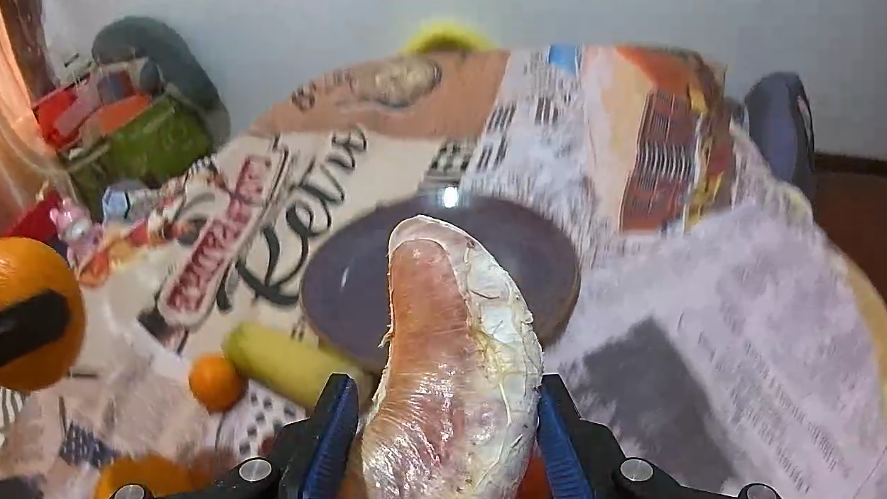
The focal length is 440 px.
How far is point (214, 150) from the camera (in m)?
1.612
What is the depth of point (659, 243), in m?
0.298
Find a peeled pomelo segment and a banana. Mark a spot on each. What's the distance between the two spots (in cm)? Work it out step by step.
Peeled pomelo segment: pixel (439, 452), depth ≈ 9.8 cm
Banana: pixel (294, 368), depth ≈ 24.5 cm
Difference across the image ≈ 8.6 cm
Depth difference = 24.5 - 9.8 = 14.7 cm
Distance = sqrt(difference across the image^2 + depth difference^2) = sqrt(8.6^2 + 14.7^2) = 17.0 cm
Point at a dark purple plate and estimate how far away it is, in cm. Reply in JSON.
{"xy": [345, 298], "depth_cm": 30.4}
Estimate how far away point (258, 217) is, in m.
0.449
